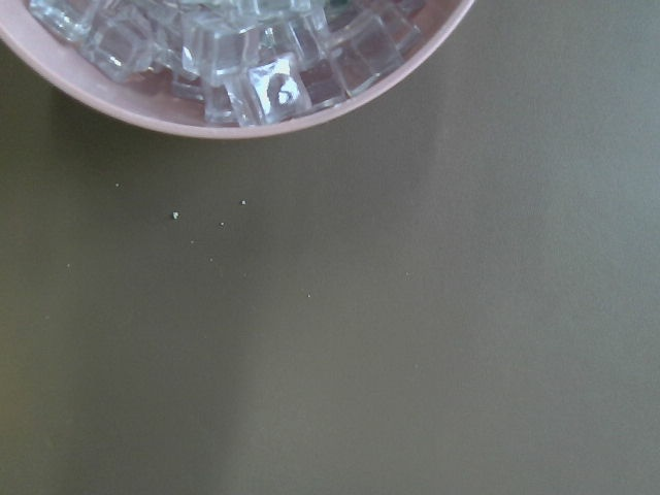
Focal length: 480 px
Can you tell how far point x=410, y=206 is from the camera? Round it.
about 26 centimetres
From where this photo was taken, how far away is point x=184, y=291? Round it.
about 26 centimetres
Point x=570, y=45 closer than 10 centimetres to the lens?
no
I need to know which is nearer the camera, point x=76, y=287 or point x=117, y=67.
point x=117, y=67
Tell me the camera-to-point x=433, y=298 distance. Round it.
about 26 centimetres
